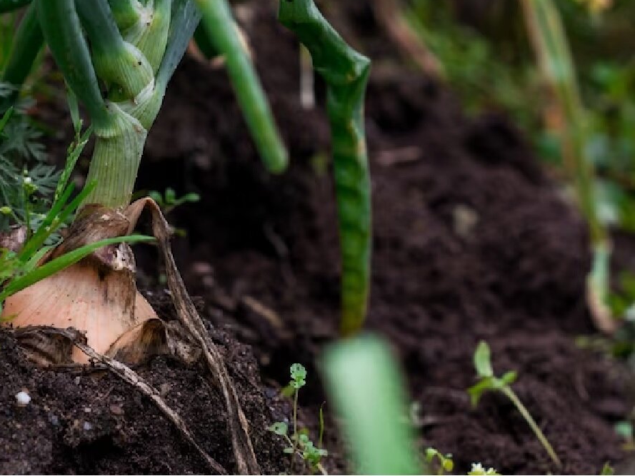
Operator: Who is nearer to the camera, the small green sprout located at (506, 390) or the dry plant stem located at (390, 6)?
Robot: The small green sprout
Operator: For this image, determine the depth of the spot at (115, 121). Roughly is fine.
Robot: 0.56 metres
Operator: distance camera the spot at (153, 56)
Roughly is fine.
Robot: 0.56 metres
